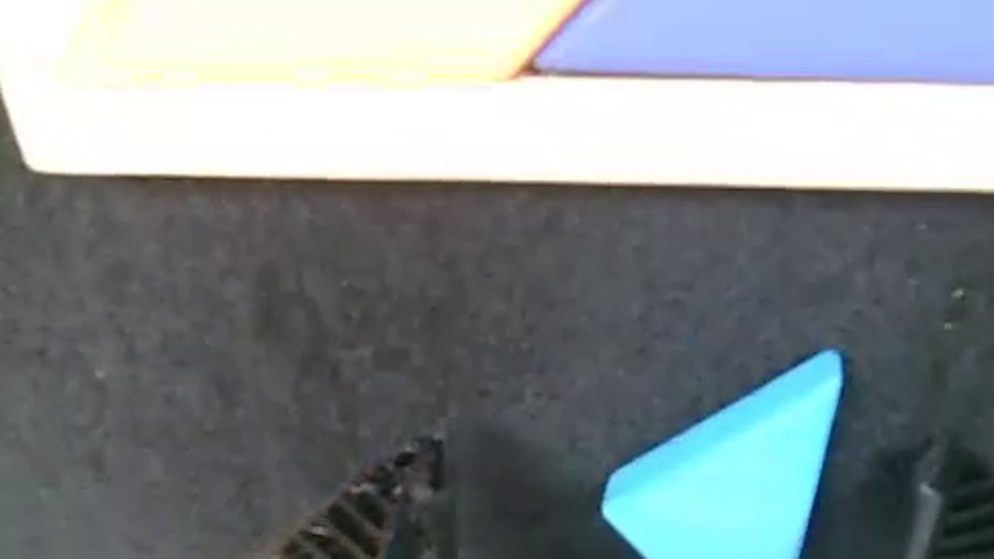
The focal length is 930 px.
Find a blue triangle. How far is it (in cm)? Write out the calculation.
Location: (716, 500)
Edges: (619, 469), (808, 516)
Span in the image = √((808 - 619)² + (516 - 469)²) = 195 px
Actual span ≈ 2.5 cm
Depth = focal length × actual span / span in the image = 930 × 2.5 / 195 = 11.9 cm
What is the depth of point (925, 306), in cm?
10.9
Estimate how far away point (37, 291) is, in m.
0.129
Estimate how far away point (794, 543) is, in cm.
12.1
